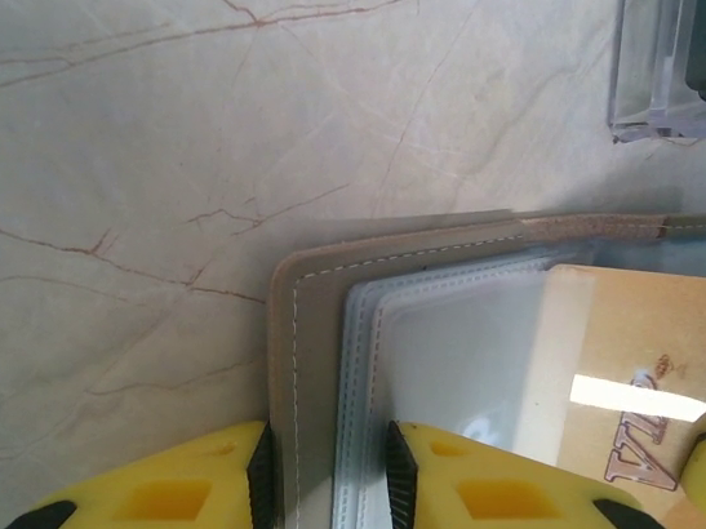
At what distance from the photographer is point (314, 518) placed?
9.3 centimetres

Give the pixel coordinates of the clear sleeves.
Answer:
(466, 359)

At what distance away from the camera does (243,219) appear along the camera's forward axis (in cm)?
7.8

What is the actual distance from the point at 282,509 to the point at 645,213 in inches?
4.51

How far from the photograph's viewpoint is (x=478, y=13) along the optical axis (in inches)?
3.50

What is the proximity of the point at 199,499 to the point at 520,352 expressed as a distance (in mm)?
69

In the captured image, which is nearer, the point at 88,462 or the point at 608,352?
the point at 88,462

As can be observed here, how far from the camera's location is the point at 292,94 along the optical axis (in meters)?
0.076

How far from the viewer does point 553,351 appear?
11.1 cm

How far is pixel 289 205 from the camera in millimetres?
82

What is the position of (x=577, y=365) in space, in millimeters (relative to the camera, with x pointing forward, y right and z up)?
(112, 49, -22)

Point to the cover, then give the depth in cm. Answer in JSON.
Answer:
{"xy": [311, 372], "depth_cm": 8.3}

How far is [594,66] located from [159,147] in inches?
3.58

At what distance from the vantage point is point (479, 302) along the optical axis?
96 mm

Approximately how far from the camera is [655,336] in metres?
0.107

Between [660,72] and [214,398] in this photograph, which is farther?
[660,72]

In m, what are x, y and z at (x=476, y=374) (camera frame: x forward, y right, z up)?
(0.102, 0.024, -0.022)

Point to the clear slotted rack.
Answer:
(685, 36)

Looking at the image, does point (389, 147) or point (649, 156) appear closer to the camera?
point (389, 147)

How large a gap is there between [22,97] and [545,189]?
0.097 m
